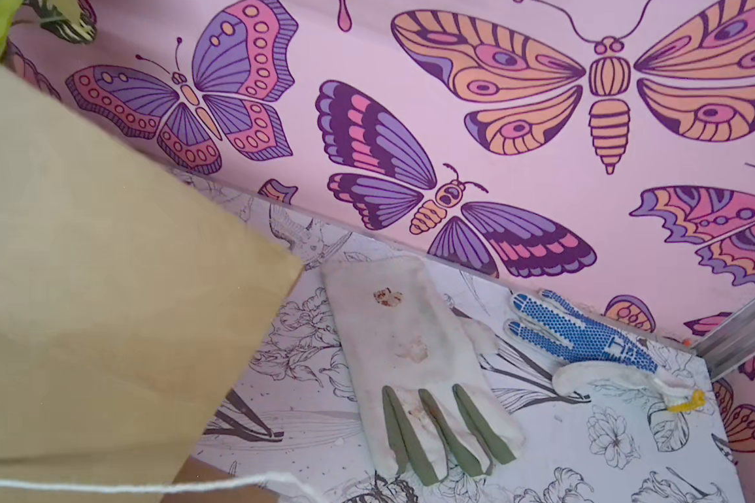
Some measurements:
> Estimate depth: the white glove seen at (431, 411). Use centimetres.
42.8 centimetres
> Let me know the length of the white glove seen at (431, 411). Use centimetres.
22.6 centimetres
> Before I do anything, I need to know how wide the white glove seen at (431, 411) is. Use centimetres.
13.3 centimetres
